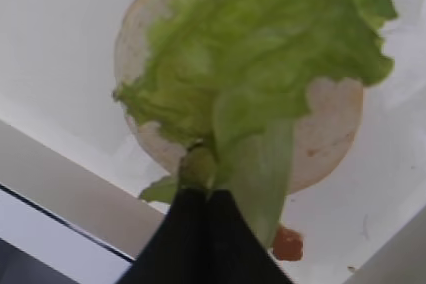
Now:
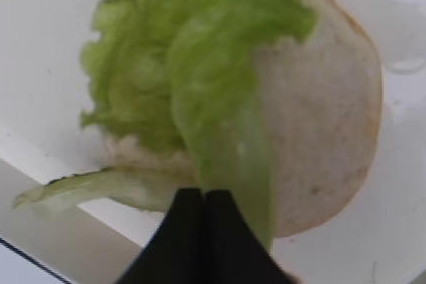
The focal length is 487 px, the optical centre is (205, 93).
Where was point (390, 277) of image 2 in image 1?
[379, 228]
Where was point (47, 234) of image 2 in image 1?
[79, 202]
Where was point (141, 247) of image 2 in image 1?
[161, 212]
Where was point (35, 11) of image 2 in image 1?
[62, 8]
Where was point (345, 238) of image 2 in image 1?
[339, 195]
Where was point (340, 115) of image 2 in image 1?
[329, 87]
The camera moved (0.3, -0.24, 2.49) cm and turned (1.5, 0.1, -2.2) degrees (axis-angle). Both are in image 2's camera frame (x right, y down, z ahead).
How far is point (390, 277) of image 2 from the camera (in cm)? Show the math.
In image 1: (379, 228)
Lens distortion: small
Corrected for the turn = (379, 228) rotated by (-1.5, -0.1, 2.2) degrees = (374, 248)
Disparity in y = 248 − 277 = -29 px
Pixels from centre = 248 − 93 = 155 px
Depth = (focal length × move down − pixels from centre × move ahead) ÷ disparity = (487 × (-0.24) − 155 × 2.49) ÷ (-29) = (-116.88 − 385.95) ÷ (-29) = -502.83 ÷ (-29) = 17.3 cm
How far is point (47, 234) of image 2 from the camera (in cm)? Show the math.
In image 1: (79, 202)
Lens distortion: small
Corrected for the turn = (79, 202) rotated by (-1.5, -0.1, 2.2) degrees = (73, 211)
Disparity in x = 73 − 47 = 26 px
Pixels from centre = 73 − 205 = -132 px
Depth = (focal length × move right − pixels from centre × move ahead) ÷ disparity = (487 × 0.3 − (-132) × 2.49) ÷ 26 = (146.1 − (-328.68)) ÷ 26 = 474.78 ÷ 26 = 18.3 cm
